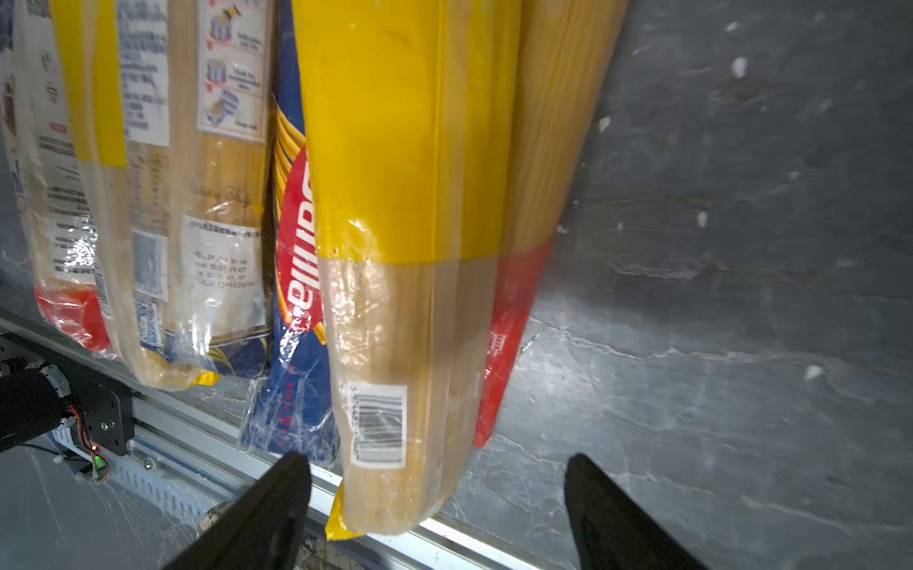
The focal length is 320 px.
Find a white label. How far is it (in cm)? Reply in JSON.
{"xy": [236, 22], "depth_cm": 12.3}
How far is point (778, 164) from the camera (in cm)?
13.1
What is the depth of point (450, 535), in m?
0.221
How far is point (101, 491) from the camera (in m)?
0.355
